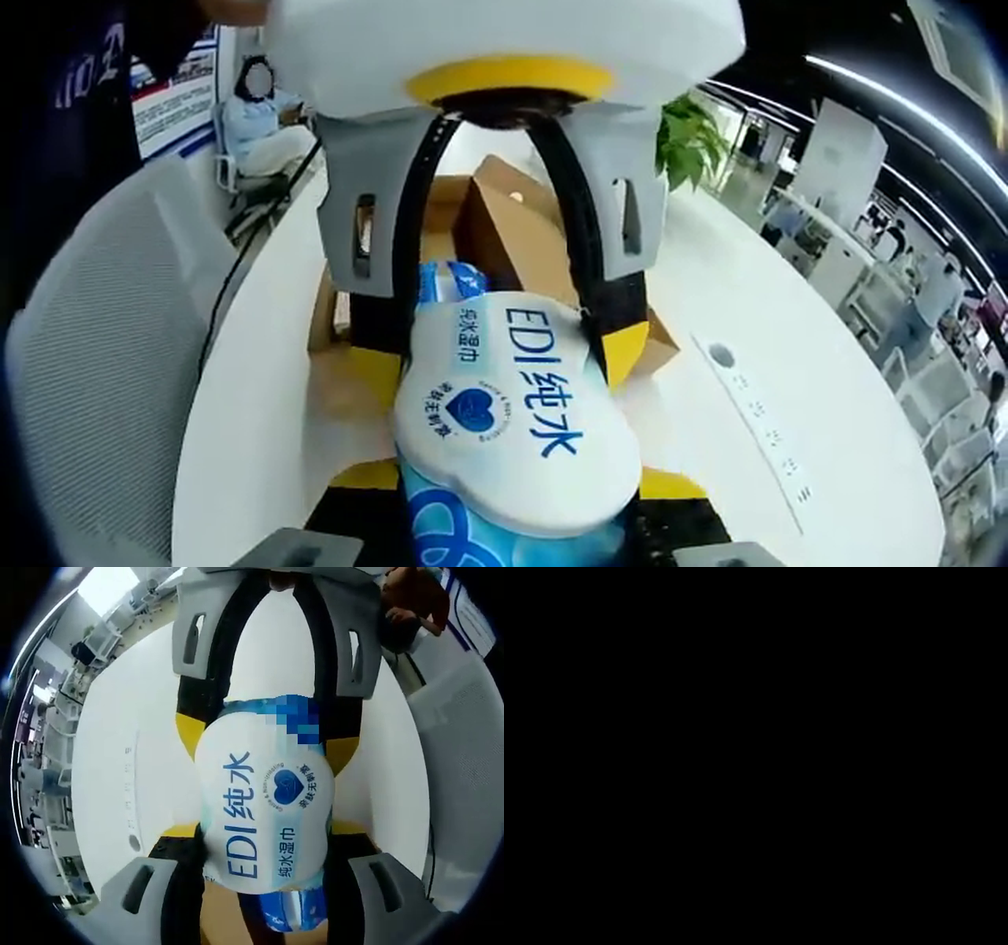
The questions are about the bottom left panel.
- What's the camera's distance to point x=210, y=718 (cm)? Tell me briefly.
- Looking through the camera, point x=210, y=718 is about 8.4 centimeters away.
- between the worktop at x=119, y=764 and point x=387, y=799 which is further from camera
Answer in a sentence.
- Checking the worktop at x=119, y=764 against point x=387, y=799, the farther from the camera turns out to be the worktop at x=119, y=764.
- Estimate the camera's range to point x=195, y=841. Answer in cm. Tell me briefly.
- From the lens, point x=195, y=841 is about 7.5 centimeters away.
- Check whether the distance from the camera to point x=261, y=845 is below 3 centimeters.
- No.
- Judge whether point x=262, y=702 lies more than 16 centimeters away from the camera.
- No.
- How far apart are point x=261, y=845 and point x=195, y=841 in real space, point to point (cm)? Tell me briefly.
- The distance from point x=261, y=845 to point x=195, y=841 is 3.5 centimeters.
